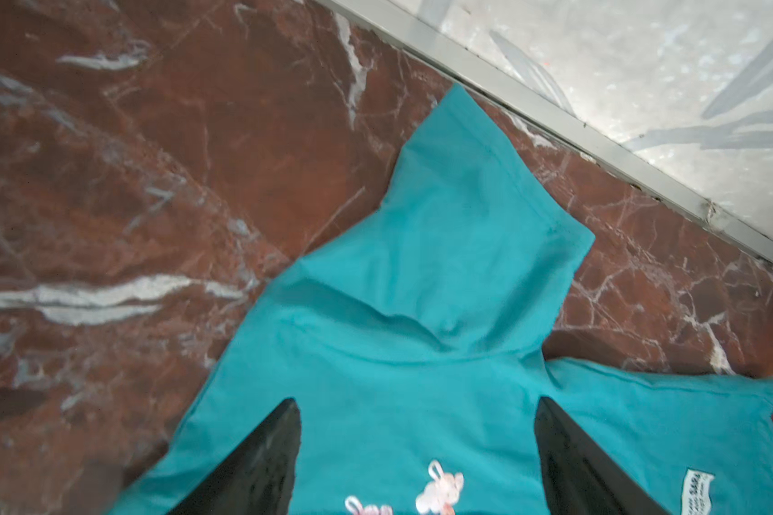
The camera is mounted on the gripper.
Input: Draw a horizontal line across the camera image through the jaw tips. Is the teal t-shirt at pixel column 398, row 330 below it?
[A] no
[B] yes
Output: A
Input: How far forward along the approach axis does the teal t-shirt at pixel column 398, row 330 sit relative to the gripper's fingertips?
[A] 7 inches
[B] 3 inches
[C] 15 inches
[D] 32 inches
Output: B
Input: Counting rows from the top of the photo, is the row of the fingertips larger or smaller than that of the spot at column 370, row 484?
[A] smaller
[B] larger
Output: A
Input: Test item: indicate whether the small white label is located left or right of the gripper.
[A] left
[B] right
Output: B
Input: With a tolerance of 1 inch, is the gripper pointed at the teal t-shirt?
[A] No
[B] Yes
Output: A
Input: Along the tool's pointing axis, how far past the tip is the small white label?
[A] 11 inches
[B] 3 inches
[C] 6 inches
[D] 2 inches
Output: B
